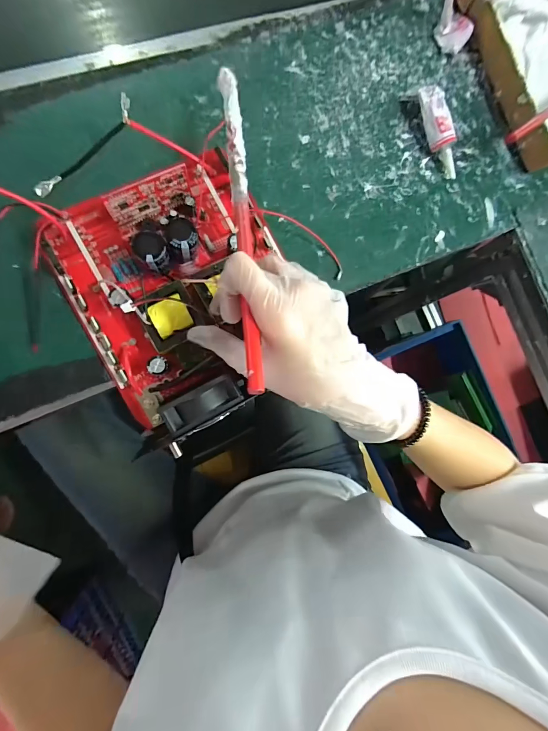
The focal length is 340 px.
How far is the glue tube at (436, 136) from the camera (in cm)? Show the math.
Edge pixels: (401, 96), (455, 179)
Actual span: about 10.0 cm
Span in pixels = sqrt((455 - 401)^2 + (179 - 96)^2) = 99 px
Distance = focal length * actual span / span in pixels = 340 * 10.0 / 99 = 34.3 cm
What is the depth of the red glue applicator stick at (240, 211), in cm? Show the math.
Edge pixels: (226, 66), (259, 395)
Actual span: about 22.0 cm
Span in pixels = sqrt((259 - 226)^2 + (395 - 66)^2) = 331 px
Distance = focal length * actual span / span in pixels = 340 * 22.0 / 331 = 22.6 cm
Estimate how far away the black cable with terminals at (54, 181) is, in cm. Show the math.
Edge pixels: (130, 102), (40, 198)
Actual span: about 9.6 cm
Span in pixels = sqrt((130 - 40)^2 + (198 - 102)^2) = 132 px
Distance = focal length * actual span / span in pixels = 340 * 9.6 / 132 = 24.7 cm
